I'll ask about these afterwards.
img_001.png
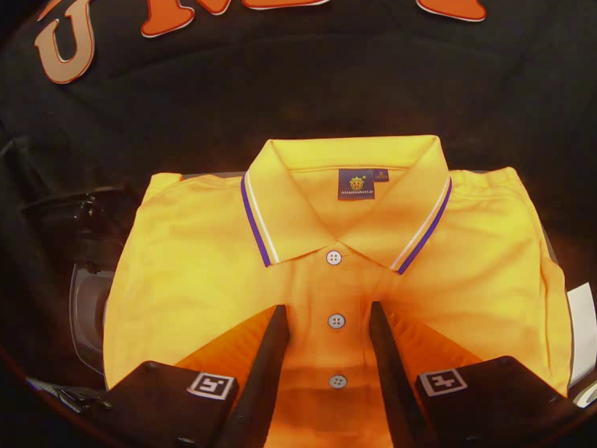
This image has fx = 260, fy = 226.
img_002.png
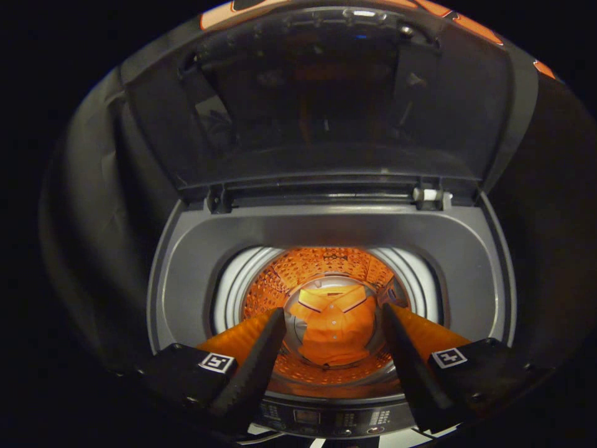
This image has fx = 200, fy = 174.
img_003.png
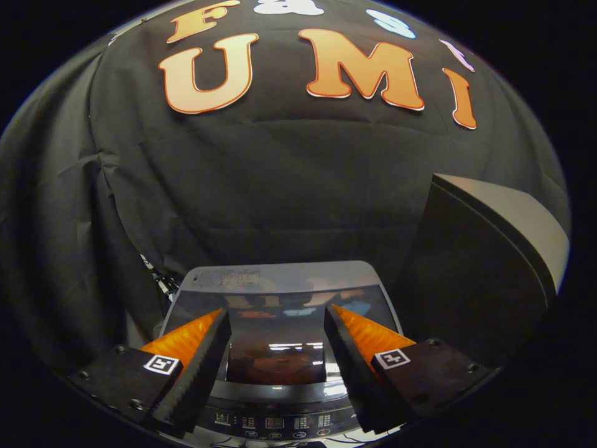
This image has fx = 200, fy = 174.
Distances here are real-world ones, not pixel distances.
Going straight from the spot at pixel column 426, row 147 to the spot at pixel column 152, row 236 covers 98.1 centimeters.
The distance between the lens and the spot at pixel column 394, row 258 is 71.0 centimeters.
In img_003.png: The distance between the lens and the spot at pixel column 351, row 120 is 45.3 centimeters.
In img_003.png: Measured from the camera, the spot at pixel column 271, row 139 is 48.8 centimeters away.
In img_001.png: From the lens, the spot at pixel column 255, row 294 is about 16.9 centimeters away.
